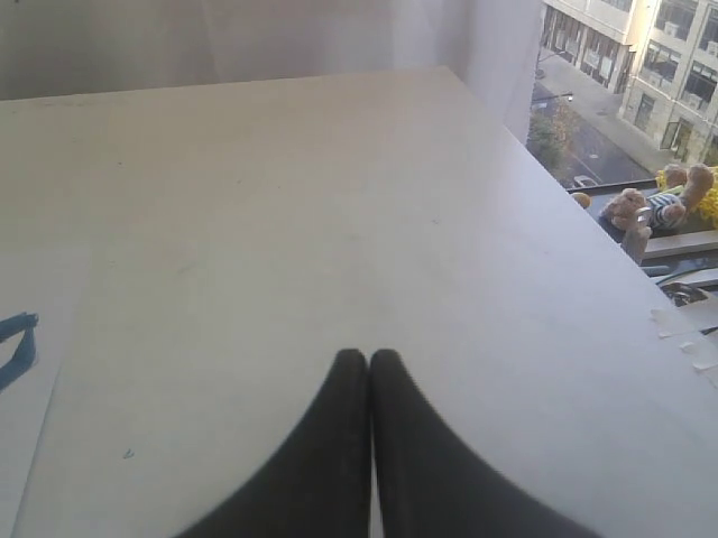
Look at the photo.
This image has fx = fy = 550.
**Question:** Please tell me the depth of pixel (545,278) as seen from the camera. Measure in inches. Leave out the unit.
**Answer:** 15.4

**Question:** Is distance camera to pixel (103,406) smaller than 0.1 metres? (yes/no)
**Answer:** No

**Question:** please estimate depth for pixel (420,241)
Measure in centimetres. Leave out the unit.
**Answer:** 42.9

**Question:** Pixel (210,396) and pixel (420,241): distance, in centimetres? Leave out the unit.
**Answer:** 19.7

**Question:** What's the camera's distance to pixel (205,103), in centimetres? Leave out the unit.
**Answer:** 66.1

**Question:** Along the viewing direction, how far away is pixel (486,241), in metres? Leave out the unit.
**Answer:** 0.429

